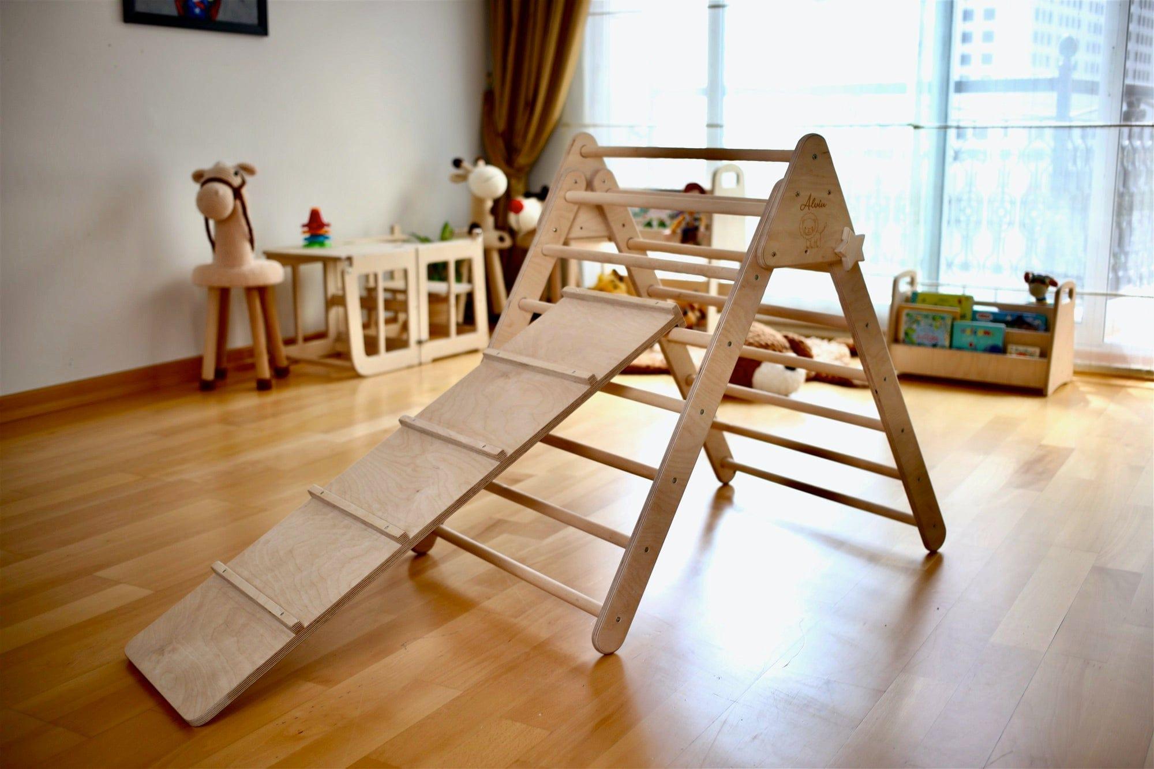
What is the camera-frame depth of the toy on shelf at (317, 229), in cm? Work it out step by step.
Edge pixels: (316, 207), (316, 247)
Physical span across the view ≈ 16.5 cm
Span in the image = 247 − 207 = 40 px
Focal length ≈ 1010 px
Depth = focal length × physical span / span in the image = 1010 × 16.5 / 40 = 416.6 cm
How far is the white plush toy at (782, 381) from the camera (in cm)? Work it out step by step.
Edge pixels: (753, 373), (804, 383)
Physical span across the view ≈ 19.1 cm
Span in the image = √((804 − 753)² + (383 − 373)²) = 52 px
Depth = focal length × physical span / span in the image = 1010 × 19.1 / 52 = 371.0 cm
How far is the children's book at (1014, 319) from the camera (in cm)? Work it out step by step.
Edge pixels: (972, 315), (1048, 323)
Physical span across the view ≈ 29.6 cm
Span in the image = √((1048 − 972)² + (323 − 315)²) = 76 px
Depth = focal length × physical span / span in the image = 1010 × 29.6 / 76 = 393.4 cm
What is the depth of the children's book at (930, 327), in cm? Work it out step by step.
Edge pixels: (900, 327), (952, 327)
Physical span across the view ≈ 20.7 cm
Span in the image = 952 − 900 = 52 px
Depth = focal length × physical span / span in the image = 1010 × 20.7 / 52 = 402.1 cm
